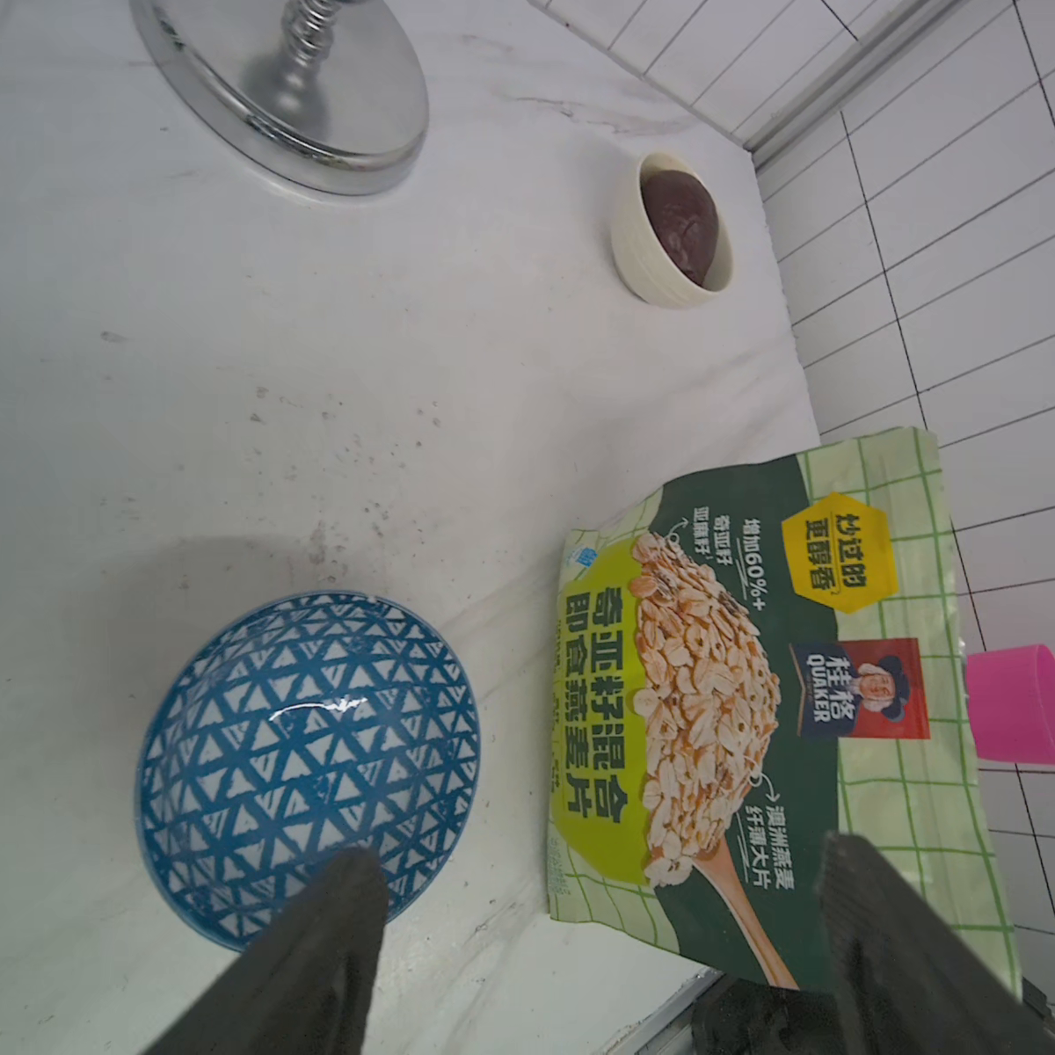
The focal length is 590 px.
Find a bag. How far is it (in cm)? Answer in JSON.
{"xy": [758, 705], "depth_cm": 25.6}
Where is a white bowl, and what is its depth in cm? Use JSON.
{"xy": [647, 269], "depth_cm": 43.9}
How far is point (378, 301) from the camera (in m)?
0.33
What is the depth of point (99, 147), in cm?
26.1
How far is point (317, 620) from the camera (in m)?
0.24
